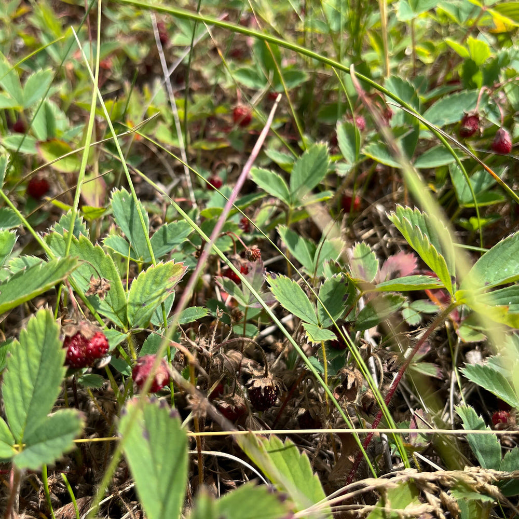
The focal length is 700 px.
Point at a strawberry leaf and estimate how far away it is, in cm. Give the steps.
Position in the image: (94, 269)
Edges: (56, 232), (126, 324)
Size in the image = √((126 - 56)² + (324 - 232)²) = 116 px
Actual size ≈ 3.1 cm
Distance = focal length · actual size / size in the image = 700 · 3.1 / 116 = 18.7 cm
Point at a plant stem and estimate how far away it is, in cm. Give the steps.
Position in the image: (395, 385)
Edges: (345, 483), (451, 303)
Size in the image = √((451 - 345)² + (483 - 303)²) = 209 px
Actual size ≈ 5.6 cm
Distance = focal length · actual size / size in the image = 700 · 5.6 / 209 = 18.8 cm
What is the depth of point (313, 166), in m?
0.243
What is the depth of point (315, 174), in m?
0.242
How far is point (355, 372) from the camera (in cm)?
19.5
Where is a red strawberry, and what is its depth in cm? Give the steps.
Position in the image: (84, 347)
Edges: (65, 360), (104, 335)
Size in the image = √((104 - 65)² + (360 - 335)²) = 46 px
Actual size ≈ 1.2 cm
Distance = focal length · actual size / size in the image = 700 · 1.2 / 46 = 18.3 cm
